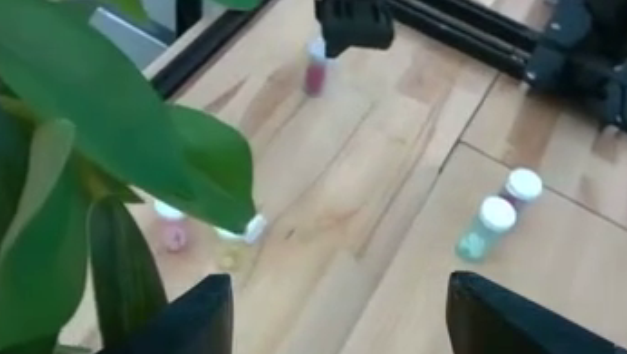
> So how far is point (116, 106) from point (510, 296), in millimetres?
70
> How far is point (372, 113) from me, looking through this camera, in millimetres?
633
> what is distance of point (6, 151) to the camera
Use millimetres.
75
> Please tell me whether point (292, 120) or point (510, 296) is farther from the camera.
point (292, 120)
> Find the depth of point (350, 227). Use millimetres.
543
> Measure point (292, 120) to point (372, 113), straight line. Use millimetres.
89
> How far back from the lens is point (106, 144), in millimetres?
90
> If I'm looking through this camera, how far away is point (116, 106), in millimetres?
94
